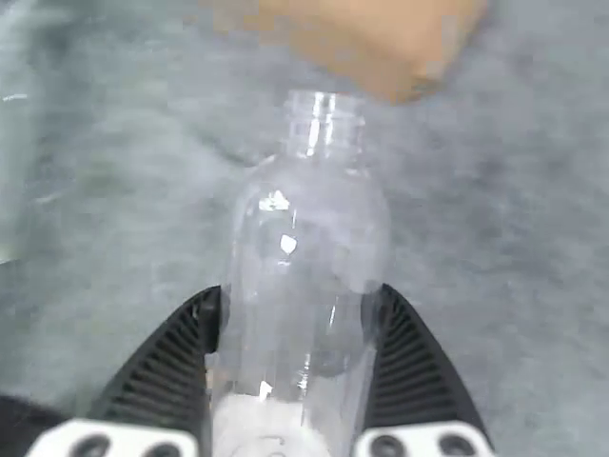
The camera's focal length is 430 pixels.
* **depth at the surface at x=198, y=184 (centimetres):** 23
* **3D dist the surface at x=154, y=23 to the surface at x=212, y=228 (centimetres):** 11
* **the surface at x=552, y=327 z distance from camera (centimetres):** 25
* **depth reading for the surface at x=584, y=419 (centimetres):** 25
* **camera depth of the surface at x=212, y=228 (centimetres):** 24
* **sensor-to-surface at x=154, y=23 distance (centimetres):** 23
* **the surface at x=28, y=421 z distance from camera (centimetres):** 24
